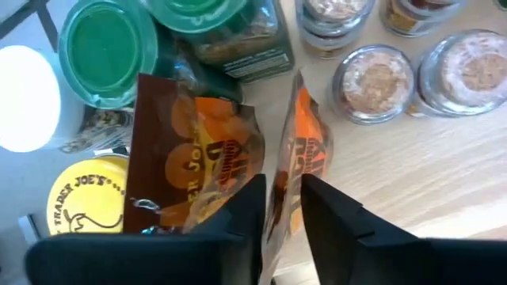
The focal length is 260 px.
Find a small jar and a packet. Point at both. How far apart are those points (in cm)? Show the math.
Small jar: pixel (374, 78), depth ≈ 12.0 cm
Packet: pixel (198, 150), depth ≈ 10.1 cm
Gap across the image ≈ 8.5 cm
Depth gap = 12.0 − 10.1 = 1.9 cm
Total distance = √(gap across the image² + depth gap²) = √(8.5² + 1.9²) = 8.7 cm
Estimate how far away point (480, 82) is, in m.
0.11
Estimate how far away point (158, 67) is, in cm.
9.3
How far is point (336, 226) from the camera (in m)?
0.07
